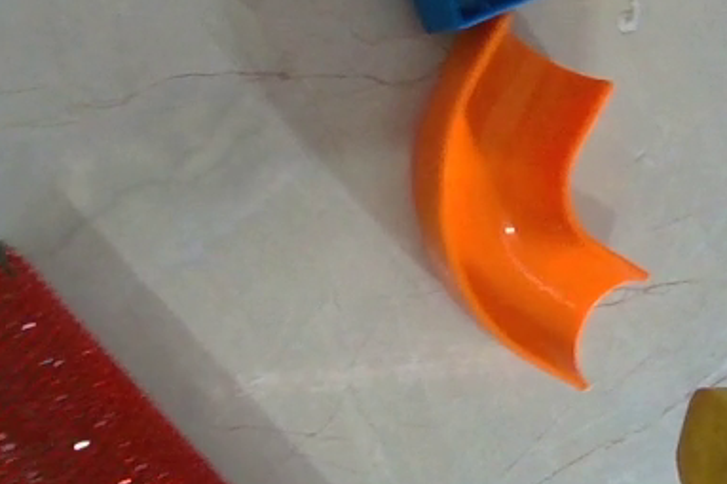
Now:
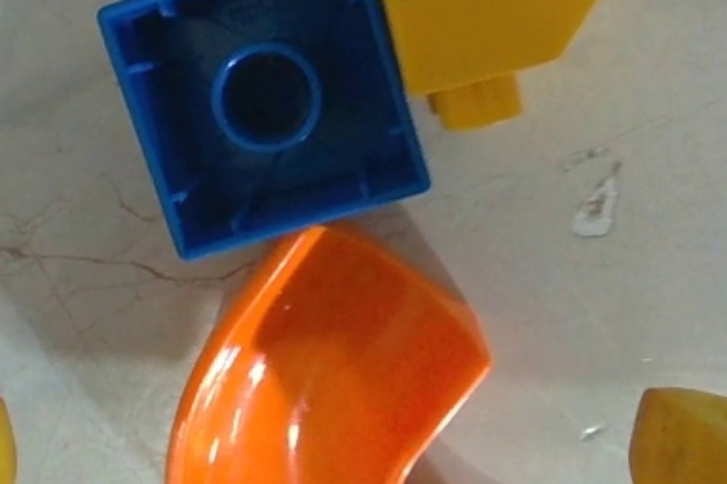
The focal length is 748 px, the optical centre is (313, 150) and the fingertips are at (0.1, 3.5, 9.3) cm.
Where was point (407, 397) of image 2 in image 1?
[553, 132]
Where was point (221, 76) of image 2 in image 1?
out of view
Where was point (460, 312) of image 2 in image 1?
[575, 77]
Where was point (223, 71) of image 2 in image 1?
out of view
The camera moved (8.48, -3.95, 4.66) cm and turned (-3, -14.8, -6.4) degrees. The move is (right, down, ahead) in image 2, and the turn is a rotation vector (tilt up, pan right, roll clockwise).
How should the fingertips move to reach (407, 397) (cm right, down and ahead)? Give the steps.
Match in image 1: (553, 132)
Lens distortion: small
With the camera's turn undone = (553, 132) rotated by (3, 14.8, 6.4) degrees = (794, 130)
Shift in x = 794 - 407 = 387 px
Pixels from centre = 794 - 313 = 481 px
Depth = (focal length * move right - pixels from centre * move ahead) / shift = (748 * 8.48 - 481 * 4.66) / 387 = (6343.04 - 2241.46) / 387 = 4101.58 / 387 = 10.6 cm
Right of the camera = (x - centre x) * depth / focal length = (407 - 313) * 10.6 / 748 = 1.3 cm
Down from the camera = (y - centre y) * depth / focal length = (397 - 150) * 10.6 / 748 = 3.5 cm
Offset = (right, down, depth) - fingertips = (1.3, 3.5, 10.6) - (0.1, 3.5, 9.3) = (1.2, 0.0, 1.3) cm
Between the fingers? maybe
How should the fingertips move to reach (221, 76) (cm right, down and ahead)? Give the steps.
Match in image 1: out of view, so can't triangulate
Estimated depth ≈ 8.8 cm
Right of the camera = (x - centre x) * depth / focal length = (221 - 313) * 8.8 / 748 = -1.1 cm
Down from the camera = (y - centre y) * depth / focal length = (76 - 150) * 8.8 / 748 = -0.9 cm
Offset = (right, down, depth) - fingertips = (-1.1, -0.9, 8.8) - (0.1, 3.5, 9.3) = (-1.2, -4.4, -0.5) cm
Between the fingers? no
